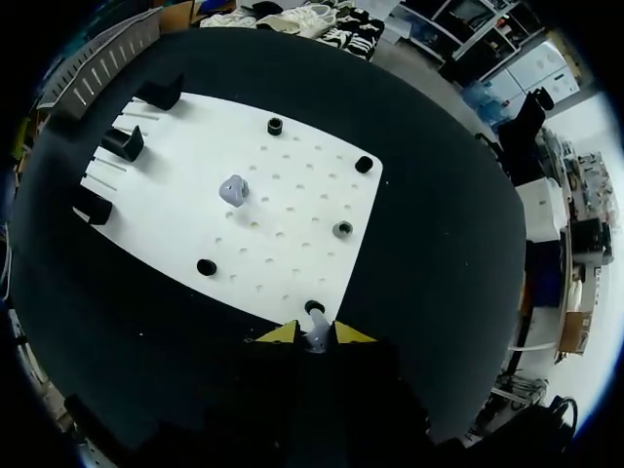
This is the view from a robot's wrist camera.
Operator: Checking: how far is the black peg @ column 314, row 305 from my camera right now?
Robot: 137 millimeters
Operator: Checking: how far is the loose earbud @ column 232, row 190 from my camera right now?
Robot: 107 millimeters
Operator: Checking: how far is the spot at pixel column 416, row 251 from my camera right now?
Robot: 180 millimeters
Operator: Checking: how far is the spot at pixel column 364, row 150 from my camera right now?
Robot: 178 millimeters
Operator: Checking: how far is the spot at pixel column 451, row 112 from my camera right now?
Robot: 1405 millimeters
Operator: Checking: how far is the spot at pixel column 327, row 68 from my camera right now?
Robot: 185 millimeters
Operator: Guess how far the spot at pixel column 256, row 109 is from the lens.
Robot: 150 millimeters
